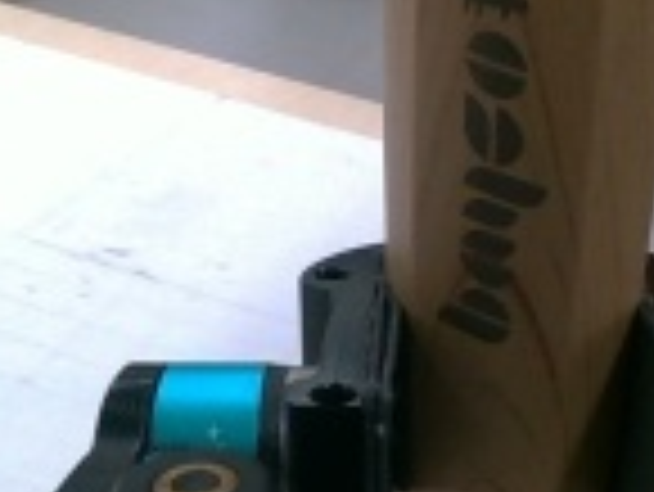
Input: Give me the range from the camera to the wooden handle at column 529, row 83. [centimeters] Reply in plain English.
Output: Seen from the camera, the wooden handle at column 529, row 83 lies at a depth of 8.2 cm.
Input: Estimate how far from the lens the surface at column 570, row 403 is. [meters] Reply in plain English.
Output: The camera sees the surface at column 570, row 403 at a depth of 0.091 m.
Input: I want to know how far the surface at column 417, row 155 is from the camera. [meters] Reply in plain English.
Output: Along the camera's viewing axis, the surface at column 417, row 155 is 0.088 m out.
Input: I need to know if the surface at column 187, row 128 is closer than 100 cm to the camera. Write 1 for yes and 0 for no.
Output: 1
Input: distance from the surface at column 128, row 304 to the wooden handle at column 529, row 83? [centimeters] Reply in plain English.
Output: A straight line from the surface at column 128, row 304 to the wooden handle at column 529, row 83 would be 30.8 cm long.
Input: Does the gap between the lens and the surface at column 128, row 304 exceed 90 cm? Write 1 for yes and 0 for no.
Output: 0
